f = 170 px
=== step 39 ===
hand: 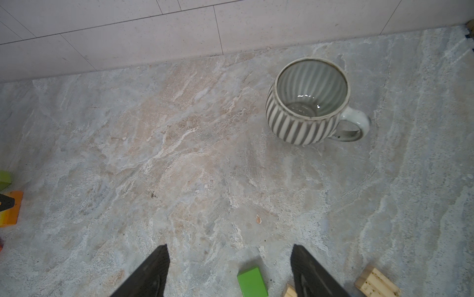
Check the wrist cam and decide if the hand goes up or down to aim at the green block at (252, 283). down
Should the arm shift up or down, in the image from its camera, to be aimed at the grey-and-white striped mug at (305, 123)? up
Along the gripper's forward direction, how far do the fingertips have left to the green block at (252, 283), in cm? 5.9 cm
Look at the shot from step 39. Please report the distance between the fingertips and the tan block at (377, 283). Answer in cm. 20.9 cm
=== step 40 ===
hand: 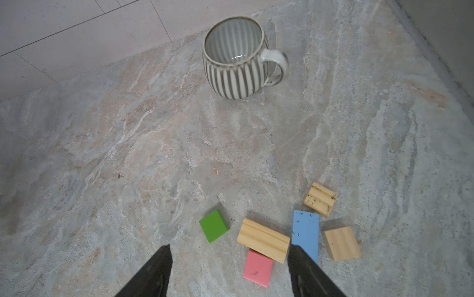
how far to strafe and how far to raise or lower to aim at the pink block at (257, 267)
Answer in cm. right: 3.7 cm; down: 11.2 cm
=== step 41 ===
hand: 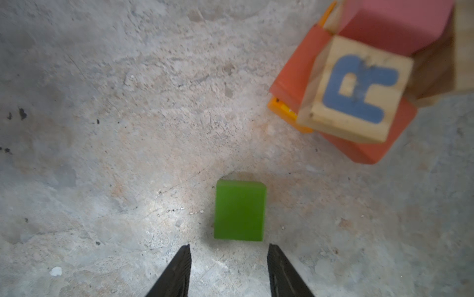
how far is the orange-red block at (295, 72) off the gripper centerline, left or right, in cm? right: 3.1 cm
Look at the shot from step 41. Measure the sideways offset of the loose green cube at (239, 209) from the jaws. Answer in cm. right: 0.8 cm
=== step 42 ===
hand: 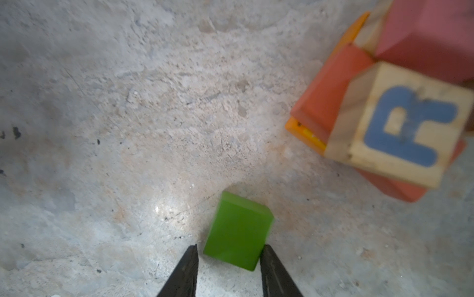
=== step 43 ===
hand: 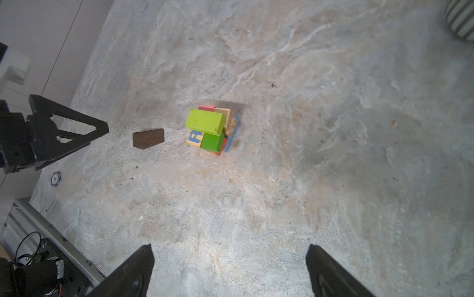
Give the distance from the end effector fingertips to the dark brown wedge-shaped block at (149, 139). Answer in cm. 34.1 cm
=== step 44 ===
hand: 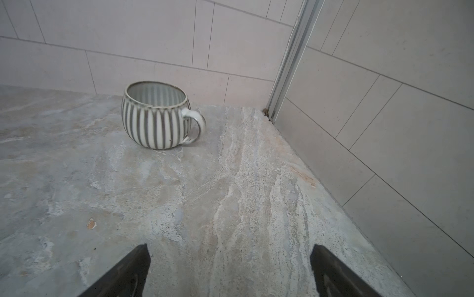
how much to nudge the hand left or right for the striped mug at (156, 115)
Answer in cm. left: 9.4 cm
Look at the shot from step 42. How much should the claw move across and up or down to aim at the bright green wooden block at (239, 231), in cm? right: 0.7 cm; up: 1.7 cm
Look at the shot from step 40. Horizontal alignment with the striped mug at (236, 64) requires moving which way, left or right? right
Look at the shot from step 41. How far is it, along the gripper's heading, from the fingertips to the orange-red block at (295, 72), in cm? 2.1 cm
